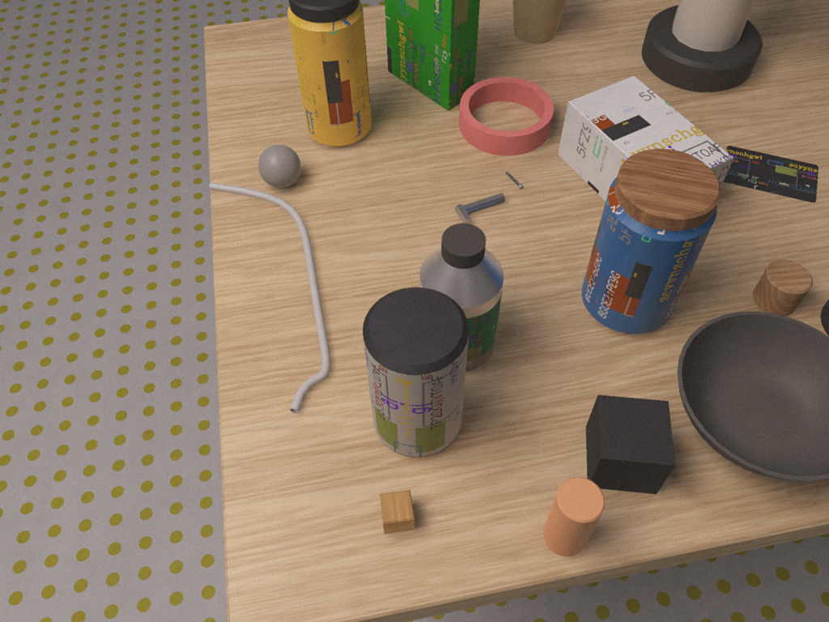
From the lens, the spot at (499,1) is about 88.0 centimetres away.
The hex key at (478,206) sits 66.7 centimetres from the camera.
The spot at (279,419) is at a depth of 54.7 centimetres.
The distance of the hex key at (478,206) from the card at (772,174) is about 28.8 centimetres.
Of the card at (772,174) and the bottle at (468,285), nearest the camera position is the bottle.
Between the spot at (518,82) and the bowl at (760,393), the more distant from the lens is the spot at (518,82).
The spot at (375,330) lies at a distance from the bowl at (760,393) of about 30.9 centimetres.
